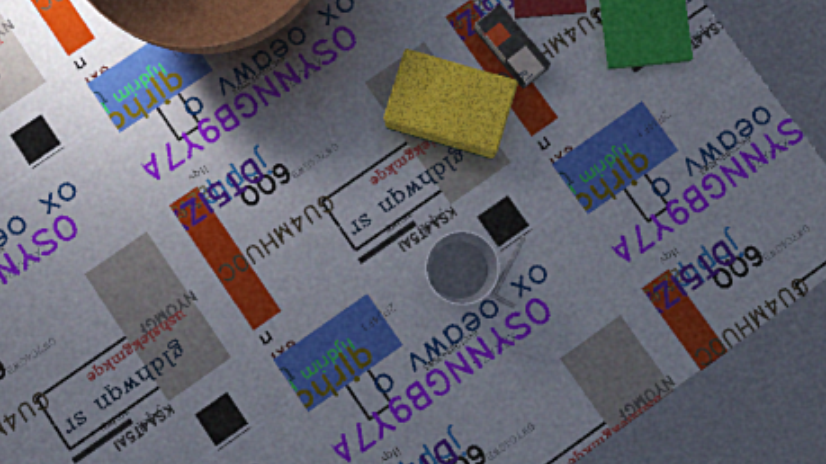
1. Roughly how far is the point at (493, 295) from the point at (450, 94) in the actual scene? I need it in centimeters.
18.3 cm
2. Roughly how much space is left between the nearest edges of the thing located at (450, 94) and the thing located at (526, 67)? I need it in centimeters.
0.8 cm
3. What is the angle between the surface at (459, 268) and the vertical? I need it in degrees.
90 deg
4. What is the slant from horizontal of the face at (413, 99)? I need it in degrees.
0 deg
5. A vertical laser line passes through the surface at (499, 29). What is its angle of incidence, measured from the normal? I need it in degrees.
0 deg
